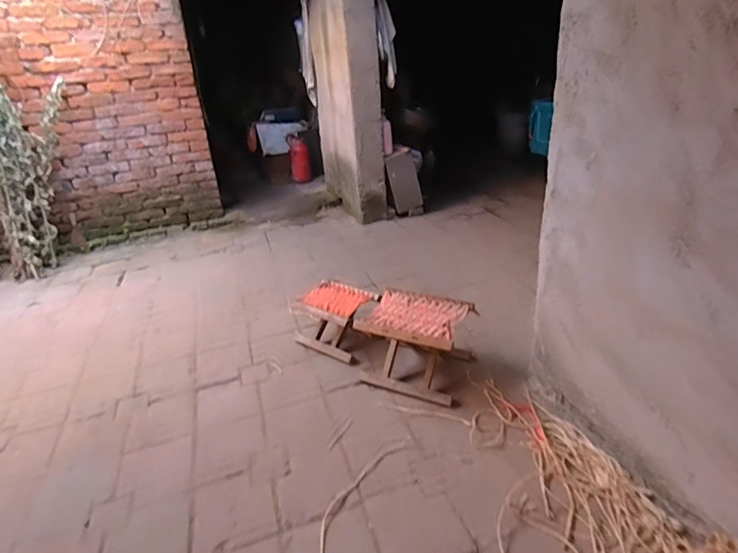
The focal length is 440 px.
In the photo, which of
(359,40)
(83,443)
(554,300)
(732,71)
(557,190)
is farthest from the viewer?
(359,40)

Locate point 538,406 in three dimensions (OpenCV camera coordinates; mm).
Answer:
(534, 405, 1416)

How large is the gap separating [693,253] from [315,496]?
3.336ft

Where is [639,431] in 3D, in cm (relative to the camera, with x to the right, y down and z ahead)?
(66.1, 37.6, 110.6)

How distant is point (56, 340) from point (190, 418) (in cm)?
93.7

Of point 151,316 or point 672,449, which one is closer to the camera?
point 672,449

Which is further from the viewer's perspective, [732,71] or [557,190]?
[557,190]

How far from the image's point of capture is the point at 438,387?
147.7cm

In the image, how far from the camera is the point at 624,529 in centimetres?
106.3

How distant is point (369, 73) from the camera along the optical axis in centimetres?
255.9

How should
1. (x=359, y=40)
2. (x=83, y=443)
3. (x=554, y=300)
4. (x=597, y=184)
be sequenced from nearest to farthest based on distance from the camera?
(x=597, y=184) → (x=554, y=300) → (x=83, y=443) → (x=359, y=40)

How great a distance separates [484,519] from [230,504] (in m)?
0.64

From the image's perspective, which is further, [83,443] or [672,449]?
[83,443]

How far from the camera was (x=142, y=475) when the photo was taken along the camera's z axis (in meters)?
1.25

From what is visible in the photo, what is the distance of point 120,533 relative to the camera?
1106 millimetres

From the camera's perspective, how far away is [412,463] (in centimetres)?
123.1

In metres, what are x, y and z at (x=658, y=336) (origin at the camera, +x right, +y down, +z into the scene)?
(0.613, 0.125, 0.947)

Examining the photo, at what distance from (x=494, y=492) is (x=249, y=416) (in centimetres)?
76.3

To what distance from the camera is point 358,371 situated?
1.57 m

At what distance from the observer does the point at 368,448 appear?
1.28 meters

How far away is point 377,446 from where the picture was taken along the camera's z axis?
50.62 inches

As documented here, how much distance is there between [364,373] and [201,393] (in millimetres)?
582

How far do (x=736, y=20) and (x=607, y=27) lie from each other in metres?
0.24
